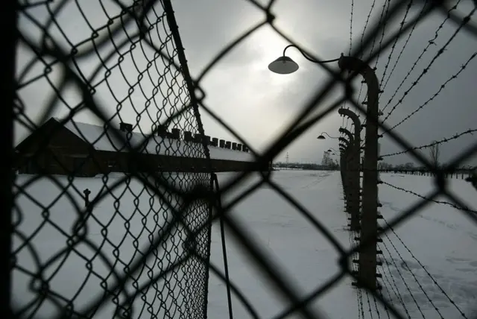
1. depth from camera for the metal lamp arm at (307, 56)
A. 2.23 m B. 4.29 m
B.
